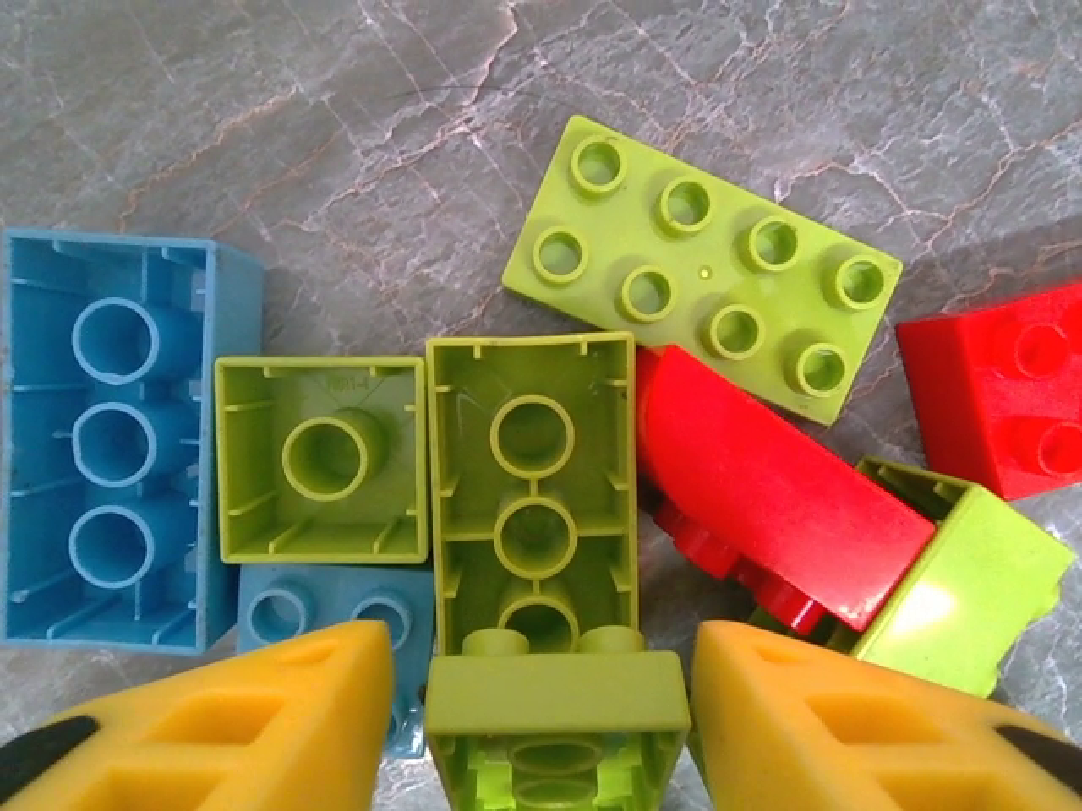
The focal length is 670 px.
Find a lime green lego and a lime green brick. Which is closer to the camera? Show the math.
Lime green lego: pixel (639, 244), depth ~ 11.4 cm
Lime green brick: pixel (584, 727), depth ~ 7.7 cm
Comparison: 7.7 < 11.4
Answer: lime green brick
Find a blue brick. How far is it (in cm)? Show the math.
Pixel: (119, 321)
Edges: (110, 646), (135, 237)
Span in pixels = sqrt((135 - 110)**2 + (646 - 237)**2) = 410 px
True span ~ 6.5 cm
Distance = focal length * true span / span in pixels = 670 * 6.5 / 410 = 10.6 cm
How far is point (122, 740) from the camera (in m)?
0.06
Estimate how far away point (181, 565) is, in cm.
11.5
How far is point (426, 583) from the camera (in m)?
0.11
